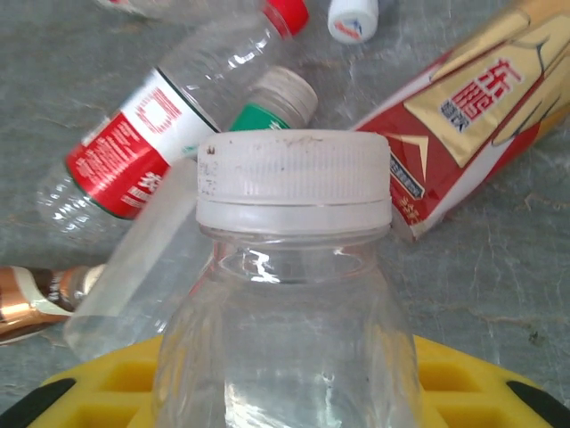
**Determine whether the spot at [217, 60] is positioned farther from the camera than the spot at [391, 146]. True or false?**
True

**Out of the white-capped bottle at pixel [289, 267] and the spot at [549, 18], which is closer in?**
white-capped bottle at pixel [289, 267]

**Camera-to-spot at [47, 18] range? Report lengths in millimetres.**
368

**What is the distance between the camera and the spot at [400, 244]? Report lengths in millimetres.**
215

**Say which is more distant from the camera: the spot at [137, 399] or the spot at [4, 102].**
spot at [4, 102]

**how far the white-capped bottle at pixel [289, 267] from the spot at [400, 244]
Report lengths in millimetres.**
157

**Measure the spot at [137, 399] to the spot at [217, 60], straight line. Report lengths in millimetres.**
212

